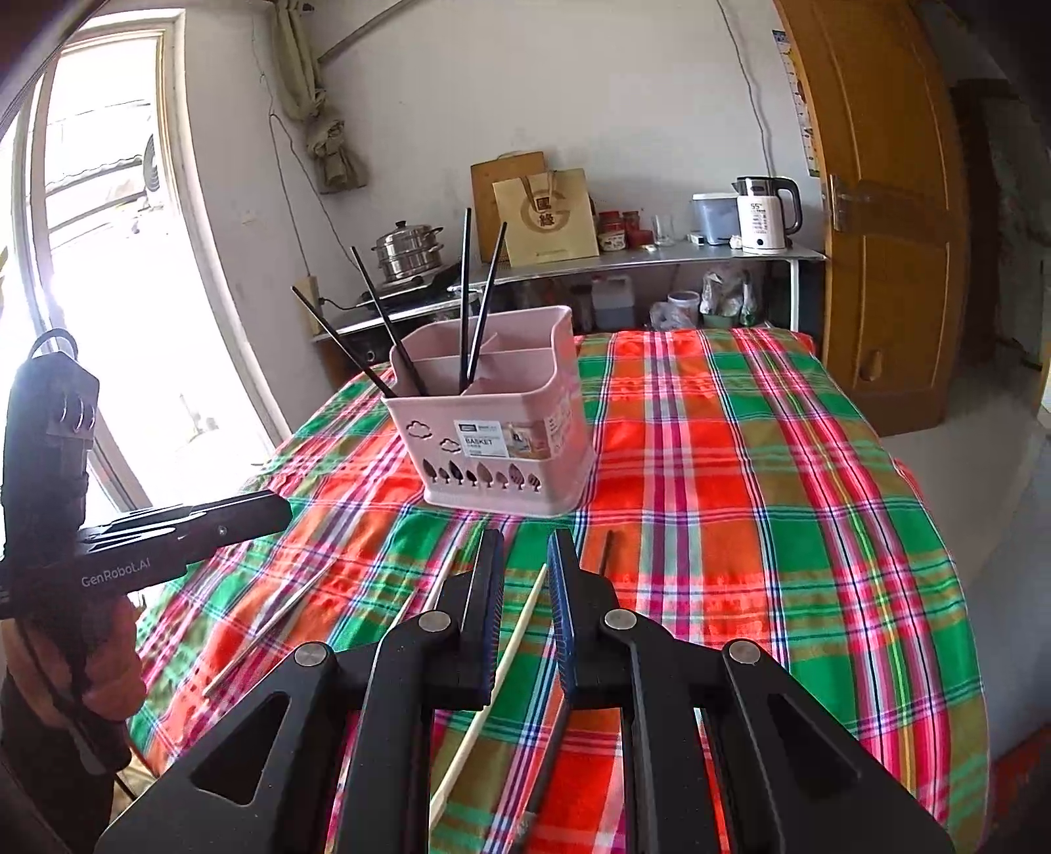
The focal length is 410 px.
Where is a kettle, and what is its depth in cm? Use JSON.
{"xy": [760, 209], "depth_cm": 85.6}
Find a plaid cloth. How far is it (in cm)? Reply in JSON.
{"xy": [760, 514], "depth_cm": 25.4}
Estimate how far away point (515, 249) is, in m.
1.279
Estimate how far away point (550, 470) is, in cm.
29.5
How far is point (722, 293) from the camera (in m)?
1.288
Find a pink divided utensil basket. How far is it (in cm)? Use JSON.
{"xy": [505, 446], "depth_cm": 29.3}
